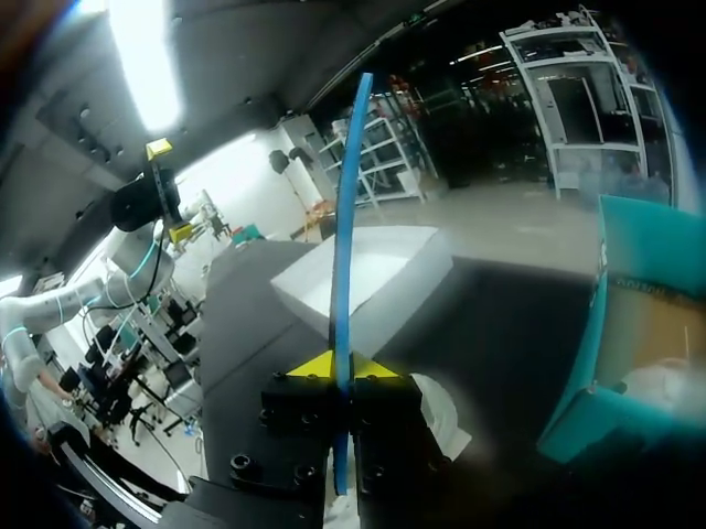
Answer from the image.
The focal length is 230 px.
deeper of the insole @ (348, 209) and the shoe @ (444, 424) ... shoe
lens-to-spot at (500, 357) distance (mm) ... 247
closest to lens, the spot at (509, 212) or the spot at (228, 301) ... spot at (228, 301)
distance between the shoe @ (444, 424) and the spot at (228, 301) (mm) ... 1105
